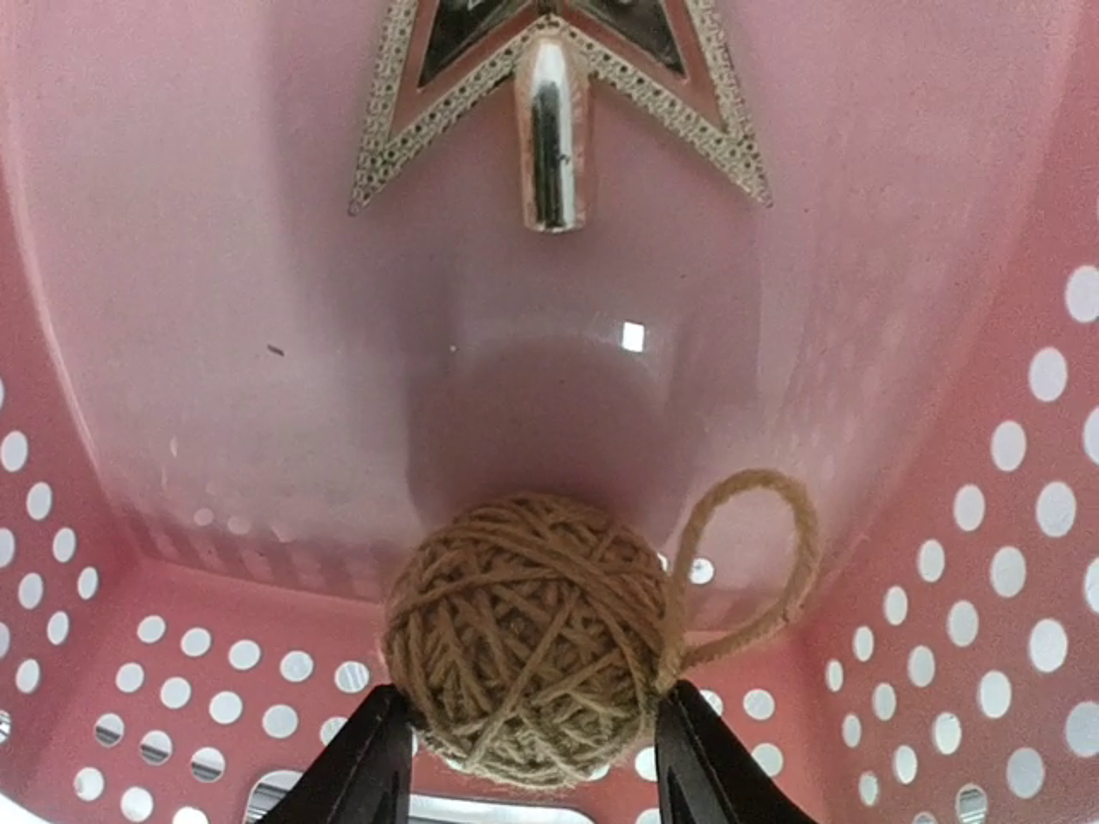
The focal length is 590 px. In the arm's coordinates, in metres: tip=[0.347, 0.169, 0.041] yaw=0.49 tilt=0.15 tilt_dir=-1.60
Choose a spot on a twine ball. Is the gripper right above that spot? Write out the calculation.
Twine ball: pixel (524, 660)
Going straight down, the gripper lands at: (533, 714)
Gap right in the image ≈ -0.001 m
Gap up in the image ≈ 0.014 m
Image right, in the arm's axes = (cos(yaw), sin(yaw)) = (cos(0.49), sin(0.49)) = (0.882, 0.471)
Image up, in the arm's axes = (-sin(yaw), cos(yaw)) = (-0.471, 0.882)
Move = gap right · image right + gap up · image up = -0.001 · (0.882, 0.471) + 0.014 · (-0.471, 0.882) = (-0.007, 0.012) m
Target = tip + move = (0.347, 0.169) + (-0.007, 0.012) = (0.340, 0.181) m
Distance to move = √((-0.007)² + 0.012²) = 0.014 m
Lined up (within 0.02 m)? 0.014 < 0.02, so yes
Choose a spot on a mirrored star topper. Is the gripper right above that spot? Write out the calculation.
Mirrored star topper: pixel (558, 88)
Going straight down, the gripper lands at: (533, 714)
Gap right in the image ≈ 0.002 m
Gap up in the image ≈ 0.092 m
Image right, in the arm's axes = (cos(yaw), sin(yaw)) = (cos(0.49), sin(0.49)) = (0.882, 0.471)
Image up, in the arm's axes = (-sin(yaw), cos(yaw)) = (-0.471, 0.882)
Move = gap right · image right + gap up · image up = 0.002 · (0.882, 0.471) + 0.092 · (-0.471, 0.882) = (-0.042, 0.082) m
Target = tip + move = (0.347, 0.169) + (-0.042, 0.082) = (0.305, 0.251) m
Distance to move = √((-0.042)² + 0.082²) = 0.092 m
Lined up (within 0.02 m)? 0.092 ≥ 0.02, so no
